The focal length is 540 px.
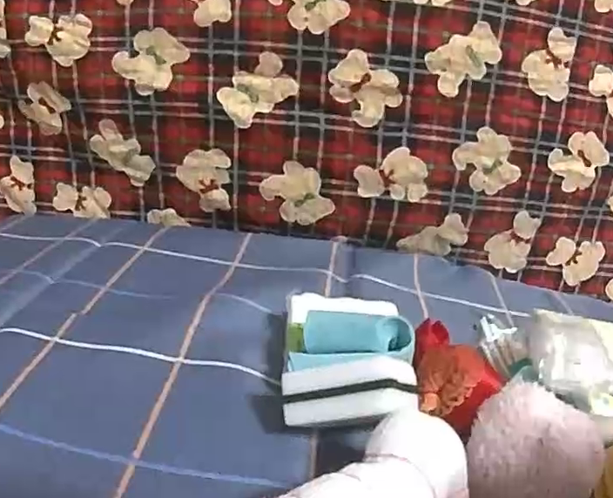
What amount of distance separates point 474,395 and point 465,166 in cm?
32.4

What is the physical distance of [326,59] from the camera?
49.7 centimetres

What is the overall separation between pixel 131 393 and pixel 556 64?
1.654 ft

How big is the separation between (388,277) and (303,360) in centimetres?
24.1

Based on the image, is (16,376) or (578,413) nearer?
(578,413)

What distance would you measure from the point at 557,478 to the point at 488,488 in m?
0.034

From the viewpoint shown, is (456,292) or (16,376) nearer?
(16,376)

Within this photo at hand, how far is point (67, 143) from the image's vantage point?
0.553 meters

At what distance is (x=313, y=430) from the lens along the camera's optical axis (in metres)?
0.283

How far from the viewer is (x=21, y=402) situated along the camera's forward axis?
262 millimetres

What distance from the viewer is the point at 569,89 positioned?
0.500 metres

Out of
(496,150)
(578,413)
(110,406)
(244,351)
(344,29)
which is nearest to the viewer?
(578,413)

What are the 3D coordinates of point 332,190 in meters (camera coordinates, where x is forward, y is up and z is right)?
(0.555, 0.062, 0.027)

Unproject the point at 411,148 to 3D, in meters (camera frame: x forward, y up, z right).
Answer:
(0.532, 0.105, 0.107)

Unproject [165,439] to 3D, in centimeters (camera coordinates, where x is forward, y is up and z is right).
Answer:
(25.7, -9.8, -7.3)

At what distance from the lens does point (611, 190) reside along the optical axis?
1.785ft

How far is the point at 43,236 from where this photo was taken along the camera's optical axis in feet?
1.689

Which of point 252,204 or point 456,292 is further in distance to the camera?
point 252,204

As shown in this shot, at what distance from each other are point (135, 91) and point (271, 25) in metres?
0.152

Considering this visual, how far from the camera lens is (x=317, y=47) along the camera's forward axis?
19.31 inches

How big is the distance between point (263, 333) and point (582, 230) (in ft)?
1.373

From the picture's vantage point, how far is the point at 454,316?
0.461m

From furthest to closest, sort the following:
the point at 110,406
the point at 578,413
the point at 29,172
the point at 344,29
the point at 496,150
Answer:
the point at 29,172, the point at 496,150, the point at 344,29, the point at 110,406, the point at 578,413
